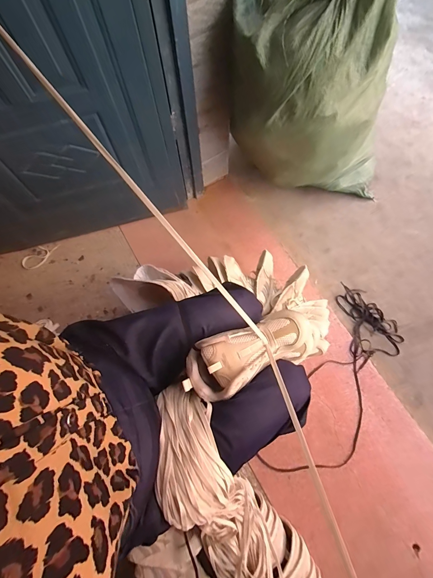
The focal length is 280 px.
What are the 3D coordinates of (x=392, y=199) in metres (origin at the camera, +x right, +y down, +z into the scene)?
(0.721, -0.367, 1.162)

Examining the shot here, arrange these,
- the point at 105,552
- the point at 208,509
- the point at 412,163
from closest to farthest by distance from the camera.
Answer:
the point at 105,552
the point at 208,509
the point at 412,163

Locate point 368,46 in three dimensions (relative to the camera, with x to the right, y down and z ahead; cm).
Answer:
(31.9, -50.9, 59.8)

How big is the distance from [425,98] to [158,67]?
4.726ft

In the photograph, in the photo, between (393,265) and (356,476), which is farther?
(393,265)

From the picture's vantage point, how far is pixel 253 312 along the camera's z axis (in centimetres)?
53.7

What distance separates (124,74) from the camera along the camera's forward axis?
0.59m

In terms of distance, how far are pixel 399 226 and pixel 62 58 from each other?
1.17 metres

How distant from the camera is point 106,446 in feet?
0.97

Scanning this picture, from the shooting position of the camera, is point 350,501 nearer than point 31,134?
No

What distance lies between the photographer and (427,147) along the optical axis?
125.8 cm

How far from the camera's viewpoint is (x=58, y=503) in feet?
0.66

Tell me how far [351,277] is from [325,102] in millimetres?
590

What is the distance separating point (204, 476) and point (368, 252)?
96.3cm

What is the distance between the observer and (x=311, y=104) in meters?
0.65

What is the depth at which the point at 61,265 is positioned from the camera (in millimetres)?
1046

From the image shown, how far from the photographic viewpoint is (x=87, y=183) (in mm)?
856

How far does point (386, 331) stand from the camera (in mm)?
954

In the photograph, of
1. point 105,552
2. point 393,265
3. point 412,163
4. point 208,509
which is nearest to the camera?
point 105,552

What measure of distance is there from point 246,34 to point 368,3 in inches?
9.03

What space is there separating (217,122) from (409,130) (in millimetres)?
963

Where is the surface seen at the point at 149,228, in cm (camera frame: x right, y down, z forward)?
(-25.4, -23.1, 108.2)
